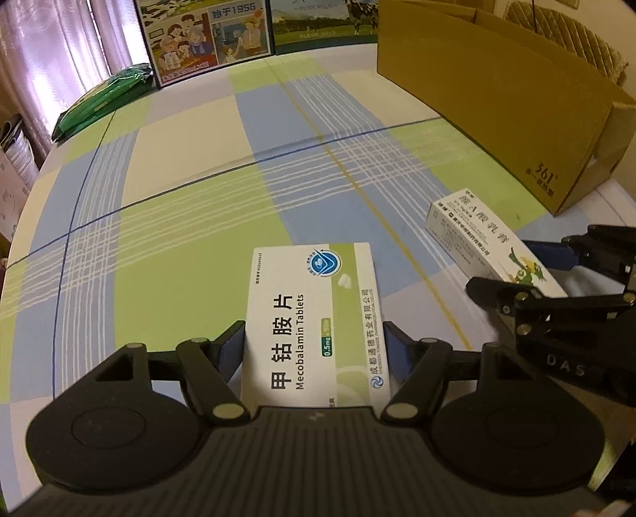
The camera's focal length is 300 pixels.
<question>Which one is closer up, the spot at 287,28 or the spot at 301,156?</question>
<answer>The spot at 301,156</answer>
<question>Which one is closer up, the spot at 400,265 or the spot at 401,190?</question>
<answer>The spot at 400,265</answer>
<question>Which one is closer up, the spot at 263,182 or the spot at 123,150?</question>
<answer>The spot at 263,182</answer>
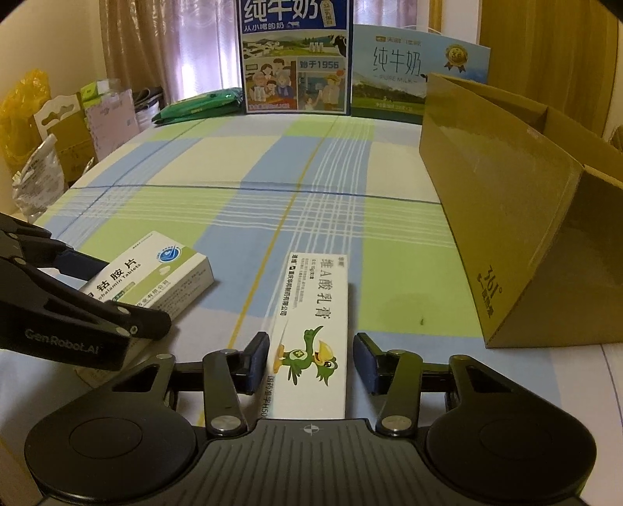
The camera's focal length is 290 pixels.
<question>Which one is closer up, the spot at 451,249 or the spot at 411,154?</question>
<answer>The spot at 451,249</answer>
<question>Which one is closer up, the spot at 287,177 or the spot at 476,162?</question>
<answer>The spot at 476,162</answer>
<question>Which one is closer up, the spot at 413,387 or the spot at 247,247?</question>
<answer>The spot at 413,387</answer>
